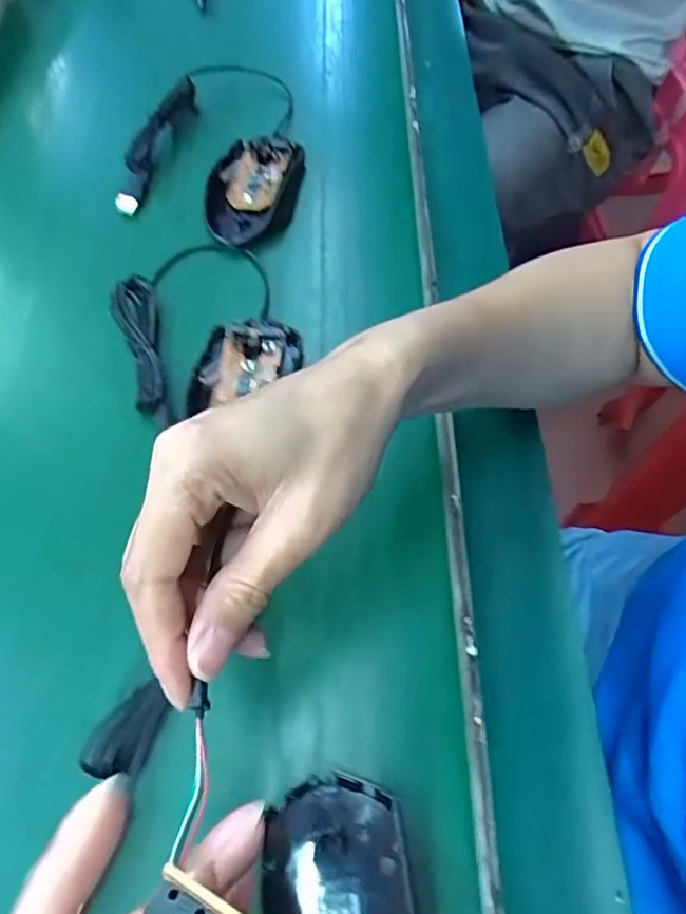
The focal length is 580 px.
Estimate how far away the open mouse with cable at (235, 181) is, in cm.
47.0
